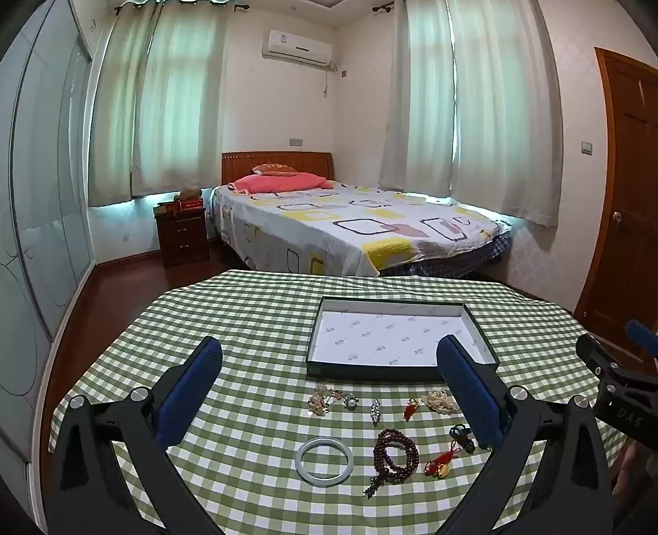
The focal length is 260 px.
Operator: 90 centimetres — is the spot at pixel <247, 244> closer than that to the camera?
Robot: no
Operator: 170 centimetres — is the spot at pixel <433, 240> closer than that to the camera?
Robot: yes
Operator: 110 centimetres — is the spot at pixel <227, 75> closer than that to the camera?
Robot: no
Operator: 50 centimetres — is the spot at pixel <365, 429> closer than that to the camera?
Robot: yes
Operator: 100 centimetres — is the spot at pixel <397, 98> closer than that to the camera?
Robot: no
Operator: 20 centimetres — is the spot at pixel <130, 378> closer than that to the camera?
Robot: no
